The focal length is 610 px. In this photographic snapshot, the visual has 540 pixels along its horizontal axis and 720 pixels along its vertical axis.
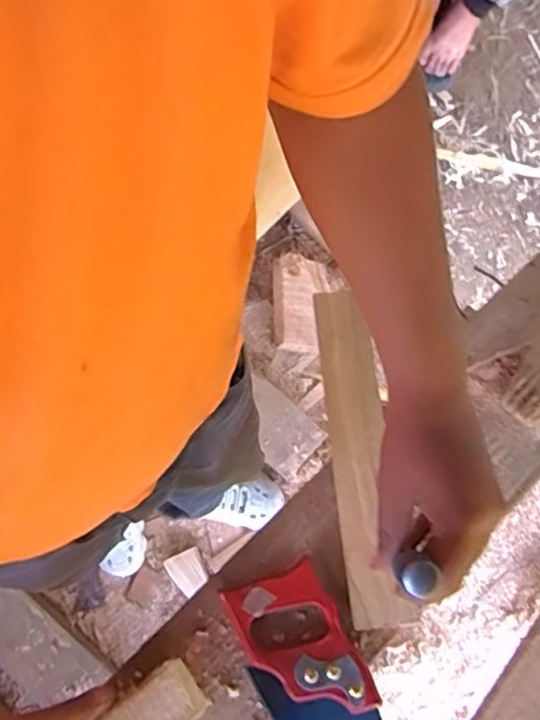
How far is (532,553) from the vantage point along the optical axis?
141.2 cm

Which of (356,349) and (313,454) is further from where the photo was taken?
(313,454)

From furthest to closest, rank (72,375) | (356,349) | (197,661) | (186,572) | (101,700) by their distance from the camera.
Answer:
(186,572) > (356,349) > (197,661) > (101,700) > (72,375)

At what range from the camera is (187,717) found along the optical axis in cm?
50.6

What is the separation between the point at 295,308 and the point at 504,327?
71.1 cm

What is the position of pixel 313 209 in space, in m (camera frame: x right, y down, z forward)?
(0.027, -0.093, 0.380)

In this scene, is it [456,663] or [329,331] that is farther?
[456,663]

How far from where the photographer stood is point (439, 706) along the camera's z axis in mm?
1250

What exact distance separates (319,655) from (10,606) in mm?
844

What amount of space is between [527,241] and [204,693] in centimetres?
132.5

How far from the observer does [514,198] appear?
152.7cm

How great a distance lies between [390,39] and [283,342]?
100.2 cm

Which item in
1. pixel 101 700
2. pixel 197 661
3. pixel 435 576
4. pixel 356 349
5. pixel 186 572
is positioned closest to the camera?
pixel 435 576

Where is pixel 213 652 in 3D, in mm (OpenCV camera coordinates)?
(-51, 267, 558)

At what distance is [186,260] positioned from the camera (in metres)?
0.290

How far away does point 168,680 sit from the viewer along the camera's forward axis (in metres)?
0.513

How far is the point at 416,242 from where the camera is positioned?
36.9 cm

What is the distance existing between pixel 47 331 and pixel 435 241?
0.236 metres

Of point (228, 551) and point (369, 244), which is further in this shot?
point (228, 551)

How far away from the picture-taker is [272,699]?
0.536 metres

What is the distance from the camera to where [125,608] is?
123.5 cm

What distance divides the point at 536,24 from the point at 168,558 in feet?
5.265

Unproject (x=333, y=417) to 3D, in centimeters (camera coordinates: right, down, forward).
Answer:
(6.3, 5.8, 61.0)
